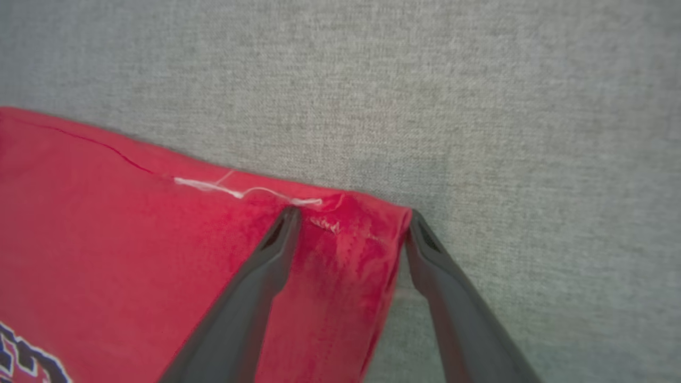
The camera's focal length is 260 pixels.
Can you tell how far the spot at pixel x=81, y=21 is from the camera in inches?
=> 4.5 inches
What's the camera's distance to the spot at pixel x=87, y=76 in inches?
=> 4.6 inches
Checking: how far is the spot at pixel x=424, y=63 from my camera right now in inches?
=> 3.5 inches
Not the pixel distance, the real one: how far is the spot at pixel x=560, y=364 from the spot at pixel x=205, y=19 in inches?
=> 7.3 inches
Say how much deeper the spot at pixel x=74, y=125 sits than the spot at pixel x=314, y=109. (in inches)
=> 0.8 inches
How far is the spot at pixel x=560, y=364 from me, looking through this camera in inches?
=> 3.5 inches
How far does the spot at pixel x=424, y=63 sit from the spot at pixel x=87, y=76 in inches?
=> 5.9 inches
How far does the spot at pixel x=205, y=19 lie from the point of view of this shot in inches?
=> 4.0 inches
